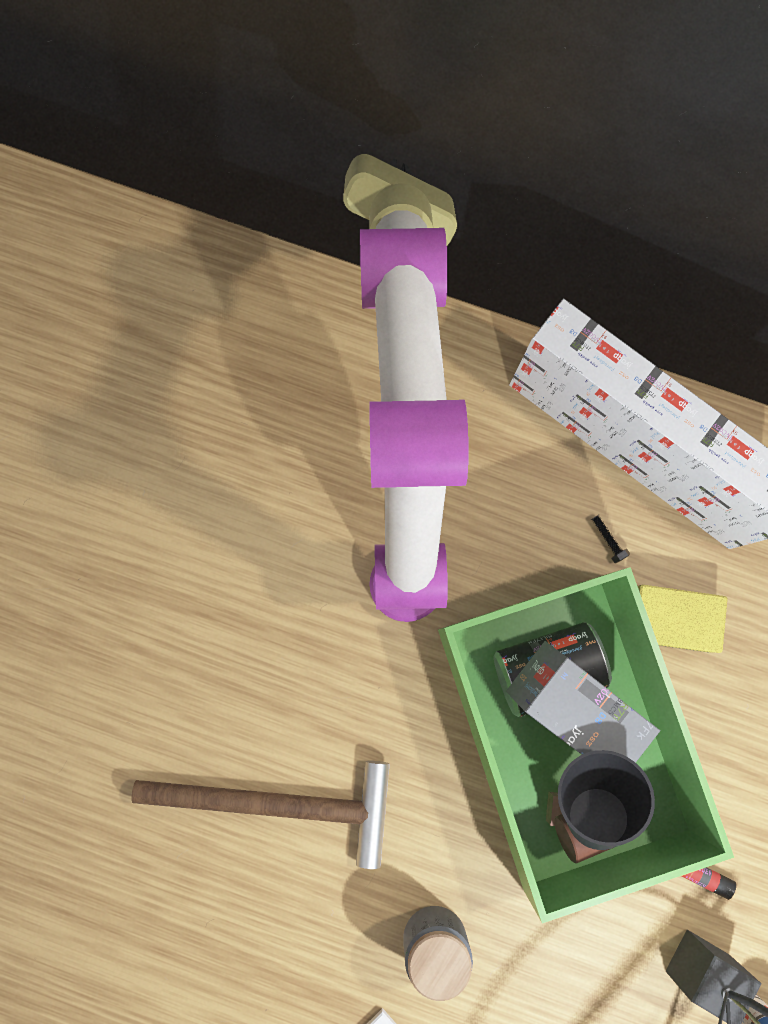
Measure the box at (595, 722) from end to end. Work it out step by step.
Physical size ≈ 14.3 cm
Opposite edges: (524, 667), (639, 757)
Apparent size = √((639 − 524)² + (757 − 667)²) = 146 px
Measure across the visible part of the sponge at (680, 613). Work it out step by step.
Physical size ≈ 6.3 cm
Opposite edges: (675, 647), (684, 590)
Apparent size = √((684 − 675)² + (647 − 590)²) = 58 px
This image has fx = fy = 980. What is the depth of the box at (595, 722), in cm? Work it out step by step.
Distance = focal length × physical size ÷ apparent size = 980 × 14.3 ÷ 146 = 96.0 cm
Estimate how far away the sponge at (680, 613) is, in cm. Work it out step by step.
Distance = focal length × physical size ÷ apparent size = 980 × 6.3 ÷ 58 = 106.4 cm
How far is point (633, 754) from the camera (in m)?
0.973
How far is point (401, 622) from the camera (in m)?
1.105
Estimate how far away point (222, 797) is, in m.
1.056
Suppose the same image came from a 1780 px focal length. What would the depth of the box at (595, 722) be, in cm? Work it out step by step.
Distance = focal length × physical size ÷ apparent size = 1780 × 14.3 ÷ 146 = 174.3 cm
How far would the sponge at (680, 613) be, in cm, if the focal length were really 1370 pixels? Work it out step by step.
Distance = focal length × physical size ÷ apparent size = 1370 × 6.3 ÷ 58 = 148.8 cm
